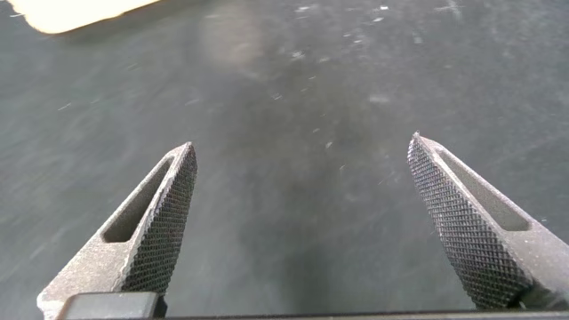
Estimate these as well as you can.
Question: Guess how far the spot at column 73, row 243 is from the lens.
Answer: It's roughly 243 mm from the lens.

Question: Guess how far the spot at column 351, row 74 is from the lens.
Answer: It's roughly 289 mm from the lens.

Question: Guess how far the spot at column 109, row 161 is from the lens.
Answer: It's roughly 260 mm from the lens.

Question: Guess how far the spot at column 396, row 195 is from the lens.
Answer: It's roughly 264 mm from the lens.

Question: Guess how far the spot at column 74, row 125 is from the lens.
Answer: It's roughly 267 mm from the lens.

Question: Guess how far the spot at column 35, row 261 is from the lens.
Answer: It's roughly 238 mm from the lens.

